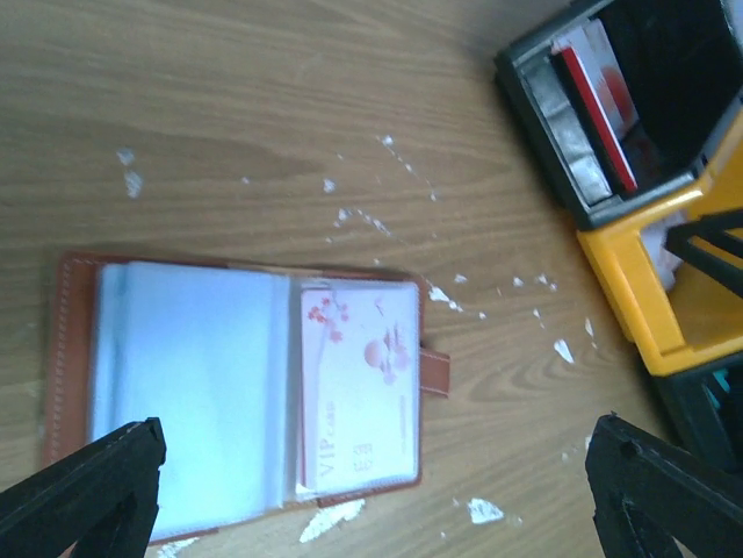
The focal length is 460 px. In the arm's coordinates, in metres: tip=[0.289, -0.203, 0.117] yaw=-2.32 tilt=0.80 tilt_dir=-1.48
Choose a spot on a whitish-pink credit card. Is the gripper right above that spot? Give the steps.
Whitish-pink credit card: pixel (358, 390)
Spot straight below the gripper: (232, 400)
Gap right in the picture ≈ 0.056 m
Gap up in the picture ≈ 0.000 m
Picture right, in the arm's axes = (cos(yaw), sin(yaw)) = (cos(-2.32), sin(-2.32)) = (-0.681, -0.732)
Picture up, in the arm's axes = (-sin(yaw), cos(yaw)) = (0.732, -0.681)
Move = gap right × picture right + gap up × picture up = 0.056 × (-0.681, -0.732) + 0.000 × (0.732, -0.681) = (-0.038, -0.041) m
New position = tip + move = (0.289, -0.203) + (-0.038, -0.041) = (0.251, -0.244) m
Distance to move = √((-0.038)² + (-0.041)²) = 0.056 m
Lined up (within 0.02 m)? 0.056 ≥ 0.02, so no
